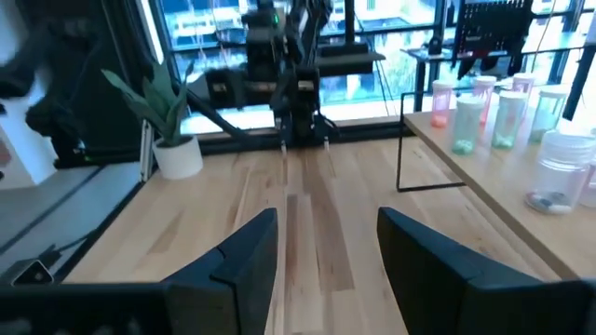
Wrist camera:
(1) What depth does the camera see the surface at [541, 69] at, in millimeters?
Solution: 3179 mm.
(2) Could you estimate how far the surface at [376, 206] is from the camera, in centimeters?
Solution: 51.6 cm.
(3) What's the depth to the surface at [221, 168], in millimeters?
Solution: 693 mm.
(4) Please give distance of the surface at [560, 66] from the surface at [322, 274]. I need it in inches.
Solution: 155.2 in.
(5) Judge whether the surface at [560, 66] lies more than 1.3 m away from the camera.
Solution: Yes.
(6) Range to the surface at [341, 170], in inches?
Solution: 25.1 in.
